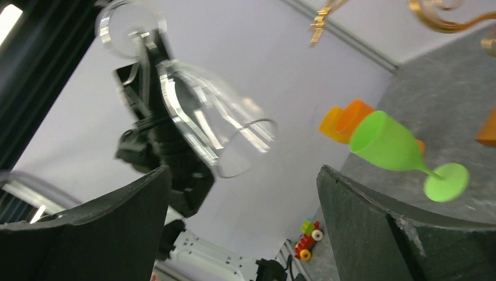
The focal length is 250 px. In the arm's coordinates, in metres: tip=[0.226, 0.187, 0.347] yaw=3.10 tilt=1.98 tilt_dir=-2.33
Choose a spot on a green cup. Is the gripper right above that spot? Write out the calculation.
Green cup: at (383, 141)
Where the gripper would land: below the image
Offset right in the image ≈ 0.114 m
Offset up in the image ≈ 0.236 m
Image right, in the arm's axes = (cos(yaw), sin(yaw)) = (cos(3.10), sin(3.10)) = (-0.999, 0.042)
Image up, in the arm's axes = (-sin(yaw), cos(yaw)) = (-0.042, -0.999)
Move = offset right · image right + offset up · image up = 0.114 · (-0.999, 0.042) + 0.236 · (-0.042, -0.999) = (-0.124, -0.231) m
Target = tip + move = (0.226, 0.187) + (-0.124, -0.231) = (0.102, -0.044) m
Distance to move = √((-0.124)² + (-0.231)²) = 0.262 m
Lined up (within 0.02 m)? 0.262 ≥ 0.02, so no
